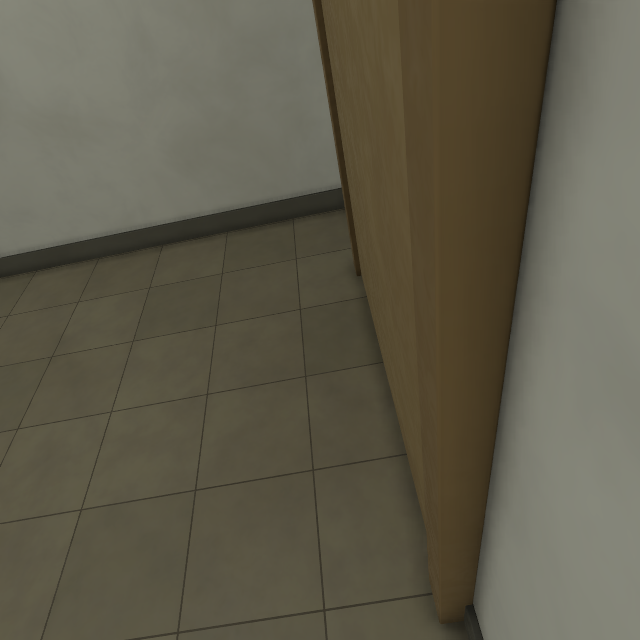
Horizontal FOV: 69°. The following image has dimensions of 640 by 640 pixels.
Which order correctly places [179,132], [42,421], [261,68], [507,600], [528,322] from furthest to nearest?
[179,132] > [261,68] > [42,421] > [507,600] > [528,322]

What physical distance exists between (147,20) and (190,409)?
1.095 m

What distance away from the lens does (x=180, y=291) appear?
1539 millimetres

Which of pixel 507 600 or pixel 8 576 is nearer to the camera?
pixel 507 600

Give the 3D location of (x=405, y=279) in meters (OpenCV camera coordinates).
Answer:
(0.092, -0.044, 0.500)

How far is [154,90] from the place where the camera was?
1.436 metres

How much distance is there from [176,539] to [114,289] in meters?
0.984

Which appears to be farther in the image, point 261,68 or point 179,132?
point 179,132

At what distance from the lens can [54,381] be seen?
1.324 meters

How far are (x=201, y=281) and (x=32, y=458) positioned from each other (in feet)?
2.302

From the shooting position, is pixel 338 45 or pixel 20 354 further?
pixel 20 354

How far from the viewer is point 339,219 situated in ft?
5.556

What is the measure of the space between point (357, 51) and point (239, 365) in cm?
86.3

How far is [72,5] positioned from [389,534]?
155.5 centimetres

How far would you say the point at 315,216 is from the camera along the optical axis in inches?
68.49

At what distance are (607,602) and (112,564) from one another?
0.925 metres

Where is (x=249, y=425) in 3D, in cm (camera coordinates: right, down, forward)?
(-16.5, 24.8, 109.0)

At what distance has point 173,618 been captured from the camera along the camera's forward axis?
81.5 cm

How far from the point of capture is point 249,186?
1.670 meters

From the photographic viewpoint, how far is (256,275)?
1.529 meters

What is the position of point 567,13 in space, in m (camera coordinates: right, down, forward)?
(0.095, -0.118, 0.179)

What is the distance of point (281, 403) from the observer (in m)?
1.121

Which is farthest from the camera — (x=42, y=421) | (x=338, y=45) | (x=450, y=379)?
(x=42, y=421)
